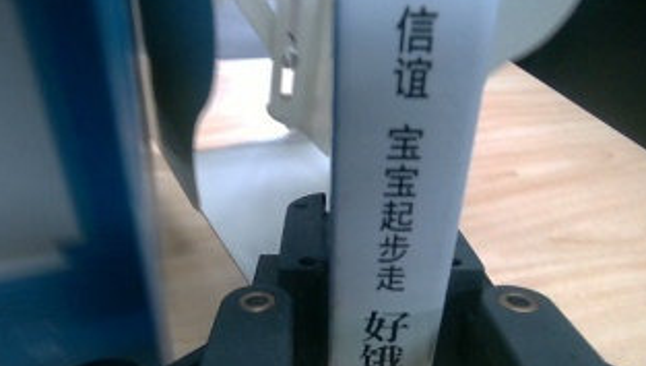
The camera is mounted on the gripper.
Which of the spot at pixel [618, 52] or the spot at pixel [500, 228] is the shorter distance from the camera? Answer: Between the spot at pixel [618, 52] and the spot at pixel [500, 228], the one more in the foreground is the spot at pixel [500, 228].
Is the spot at pixel [638, 79] further away from the camera than the spot at pixel [486, 193]? Answer: Yes
Estimate the distance that separates the spot at pixel [618, 52] and the spot at pixel [634, 69]. A rough figure will do. Answer: The spot at pixel [634, 69] lies at a distance from the spot at pixel [618, 52] of about 67 mm.
Quick one: the spot at pixel [585, 145] nearer the lens than the spot at pixel [197, 236]? Answer: No
Tell me the distance from the viewpoint to the spot at pixel [634, 69]. A rough figure will do. Answer: Seen from the camera, the spot at pixel [634, 69] lies at a depth of 1035 mm.
Between the spot at pixel [486, 193] and the spot at pixel [638, 79], how far is it? A rough figure will do. Answer: The direct distance between the spot at pixel [638, 79] and the spot at pixel [486, 193] works out to 1004 mm.
